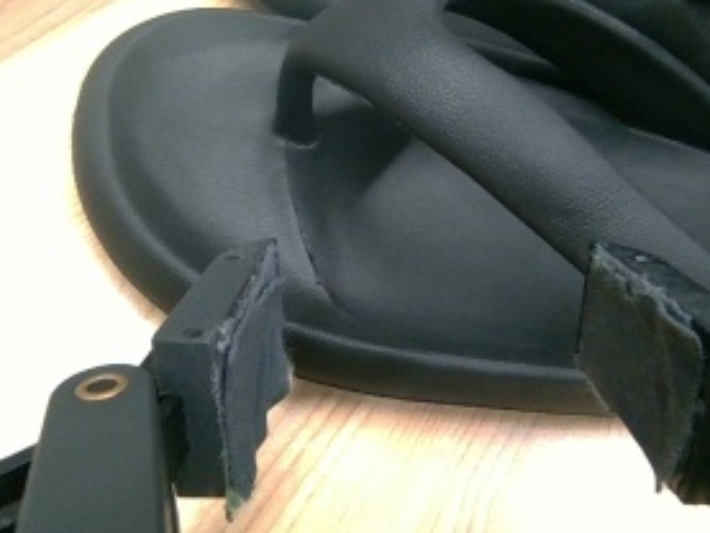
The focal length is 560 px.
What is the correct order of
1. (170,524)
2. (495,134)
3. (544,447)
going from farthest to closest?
(544,447)
(495,134)
(170,524)

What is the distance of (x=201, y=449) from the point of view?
0.073m

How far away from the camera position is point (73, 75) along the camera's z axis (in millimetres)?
171

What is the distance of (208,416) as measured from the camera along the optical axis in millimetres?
72

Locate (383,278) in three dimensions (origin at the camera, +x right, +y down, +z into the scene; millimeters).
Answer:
(7, 3, 139)

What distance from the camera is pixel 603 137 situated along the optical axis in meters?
0.183

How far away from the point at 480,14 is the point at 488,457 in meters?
0.119

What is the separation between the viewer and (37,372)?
5.31 inches

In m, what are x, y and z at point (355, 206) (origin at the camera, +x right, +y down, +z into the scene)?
(0.000, -0.016, 0.147)

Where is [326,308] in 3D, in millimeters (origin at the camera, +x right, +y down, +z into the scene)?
(-6, 10, 129)

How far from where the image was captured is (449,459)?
15.0cm

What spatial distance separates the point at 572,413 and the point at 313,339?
81 millimetres

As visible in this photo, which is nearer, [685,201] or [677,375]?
[677,375]

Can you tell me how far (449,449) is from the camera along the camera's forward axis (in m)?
0.151

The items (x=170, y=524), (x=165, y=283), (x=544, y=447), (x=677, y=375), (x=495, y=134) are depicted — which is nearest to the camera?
(x=170, y=524)

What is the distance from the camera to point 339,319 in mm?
130

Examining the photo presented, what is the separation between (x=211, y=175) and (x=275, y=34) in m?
0.061

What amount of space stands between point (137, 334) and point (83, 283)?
2.0 cm

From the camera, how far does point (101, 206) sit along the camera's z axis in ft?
0.471

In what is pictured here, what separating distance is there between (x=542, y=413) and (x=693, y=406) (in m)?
0.096

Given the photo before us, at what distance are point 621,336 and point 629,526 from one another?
0.100m

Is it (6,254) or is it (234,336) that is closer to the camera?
(234,336)

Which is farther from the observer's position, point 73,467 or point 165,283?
point 165,283
